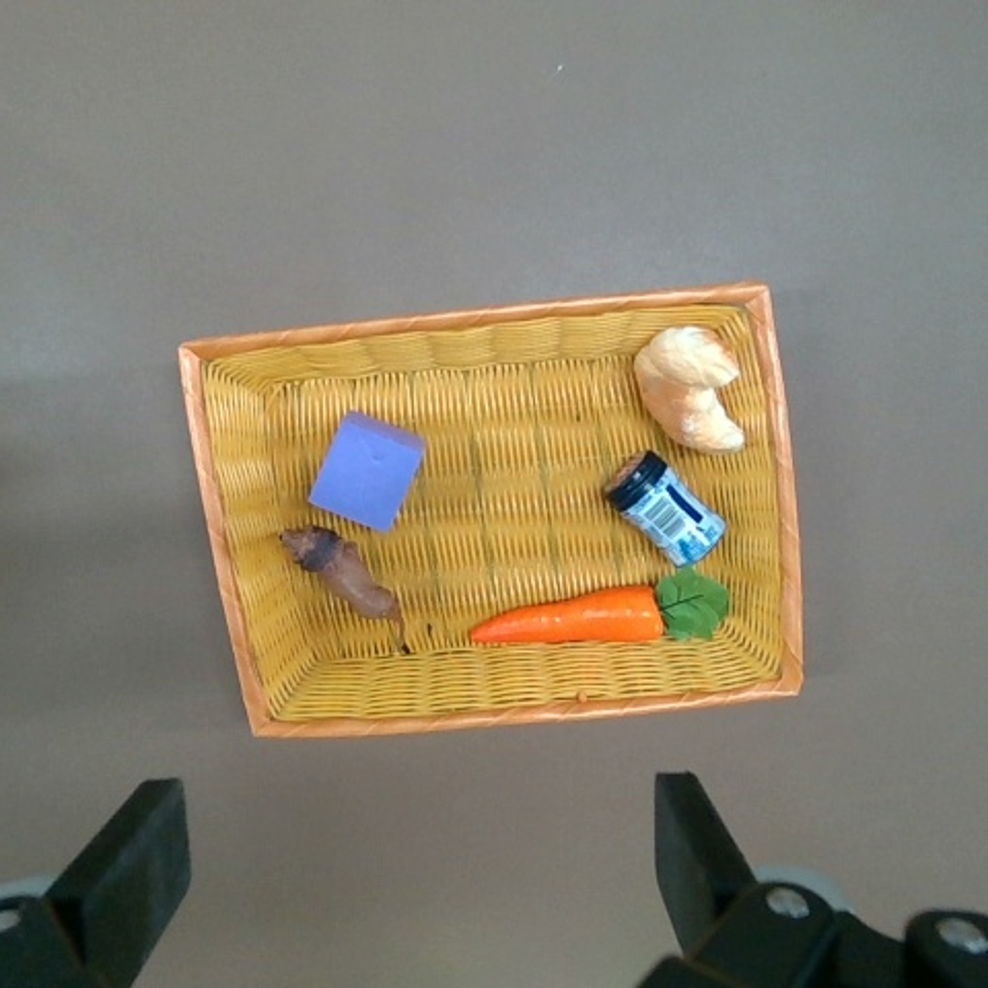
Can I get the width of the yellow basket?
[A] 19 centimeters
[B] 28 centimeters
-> [B]
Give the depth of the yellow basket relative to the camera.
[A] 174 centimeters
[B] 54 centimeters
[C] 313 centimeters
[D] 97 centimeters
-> [B]
